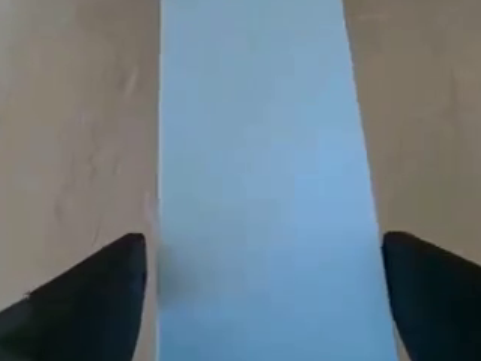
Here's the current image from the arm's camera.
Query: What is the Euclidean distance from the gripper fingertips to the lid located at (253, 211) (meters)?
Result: 0.013 meters
